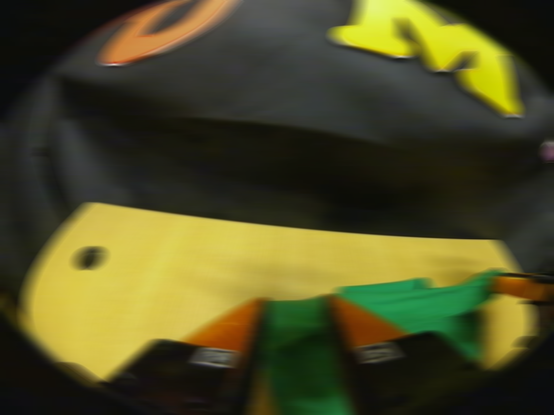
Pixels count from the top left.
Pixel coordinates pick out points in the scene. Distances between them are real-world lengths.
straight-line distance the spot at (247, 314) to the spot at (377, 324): 7.5 centimeters
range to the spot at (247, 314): 9.3 centimeters
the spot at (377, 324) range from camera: 6.9 centimeters
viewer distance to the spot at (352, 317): 8.0 centimeters
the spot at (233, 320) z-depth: 8.5 centimeters
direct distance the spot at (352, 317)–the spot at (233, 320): 6.8 centimeters
